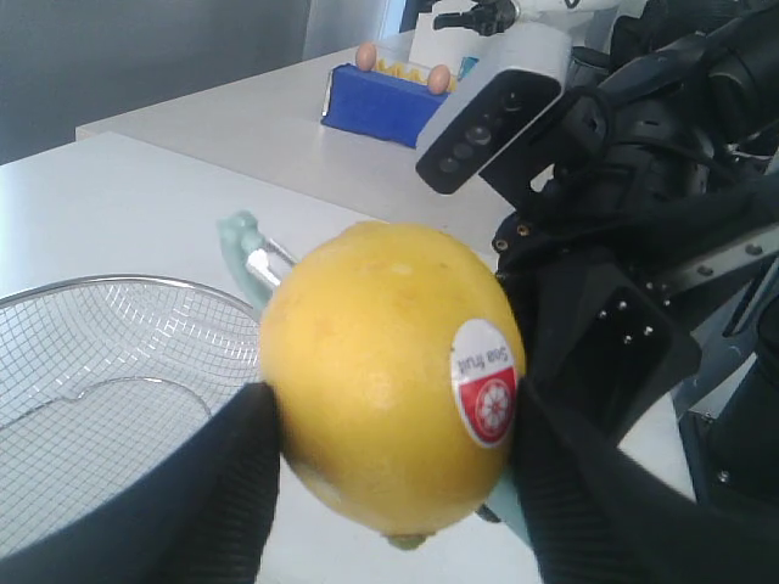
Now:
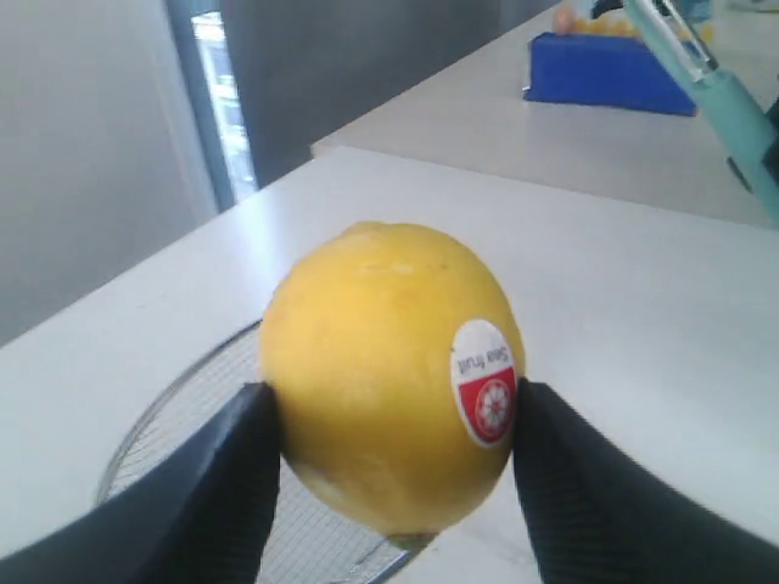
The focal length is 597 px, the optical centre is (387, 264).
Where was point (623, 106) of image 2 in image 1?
[411, 146]
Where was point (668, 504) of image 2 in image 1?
on the gripper
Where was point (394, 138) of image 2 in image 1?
[181, 135]
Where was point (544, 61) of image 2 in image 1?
[344, 91]
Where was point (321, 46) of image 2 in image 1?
[104, 25]
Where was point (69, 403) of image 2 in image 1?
out of view
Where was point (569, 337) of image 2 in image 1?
hidden
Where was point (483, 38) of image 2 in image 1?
[284, 62]
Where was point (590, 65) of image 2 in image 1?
[385, 102]
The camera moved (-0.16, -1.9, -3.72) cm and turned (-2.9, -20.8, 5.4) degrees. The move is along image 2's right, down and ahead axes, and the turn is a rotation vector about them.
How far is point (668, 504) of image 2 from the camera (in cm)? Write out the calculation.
Same point in image 1: it moves with the camera, so can't triangulate
Estimated depth ≈ 7.5 cm
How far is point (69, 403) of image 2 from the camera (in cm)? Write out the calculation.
Same point in image 1: out of view, so can't triangulate
Estimated depth ≈ 52.4 cm
